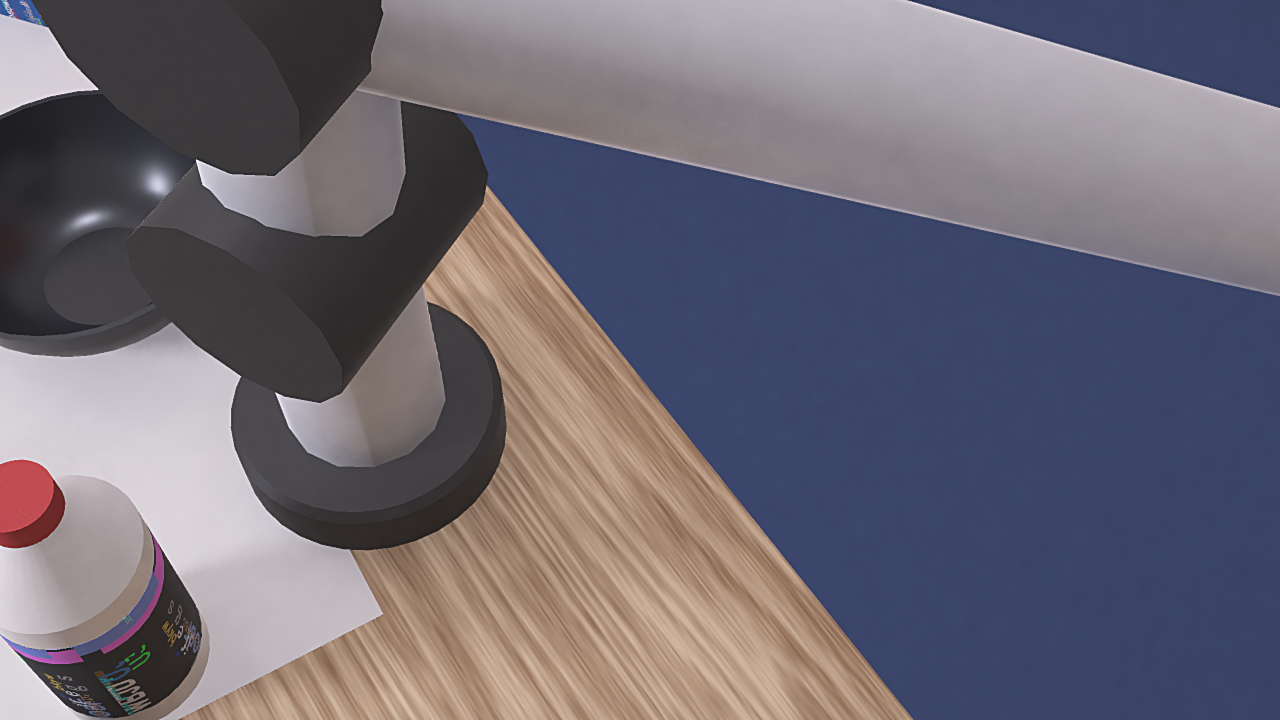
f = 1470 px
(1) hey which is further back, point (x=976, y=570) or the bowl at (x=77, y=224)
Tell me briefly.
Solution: Point (x=976, y=570), it's more distant.
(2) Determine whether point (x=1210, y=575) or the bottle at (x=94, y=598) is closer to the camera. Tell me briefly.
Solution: The bottle at (x=94, y=598) is nearer the lens.
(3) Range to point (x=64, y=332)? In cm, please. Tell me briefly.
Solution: Looks like 75.4 centimeters.
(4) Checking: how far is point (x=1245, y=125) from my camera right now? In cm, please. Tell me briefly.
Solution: Close to 57.6 centimeters.
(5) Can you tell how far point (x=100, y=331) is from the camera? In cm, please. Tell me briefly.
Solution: Around 68.9 centimeters.
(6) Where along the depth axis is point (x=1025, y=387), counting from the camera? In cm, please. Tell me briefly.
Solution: It's about 181.0 centimeters away.
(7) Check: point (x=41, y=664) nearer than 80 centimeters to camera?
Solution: yes
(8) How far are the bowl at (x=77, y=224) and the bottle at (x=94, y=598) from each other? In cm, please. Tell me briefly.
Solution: Best guess: 30.3 centimeters.
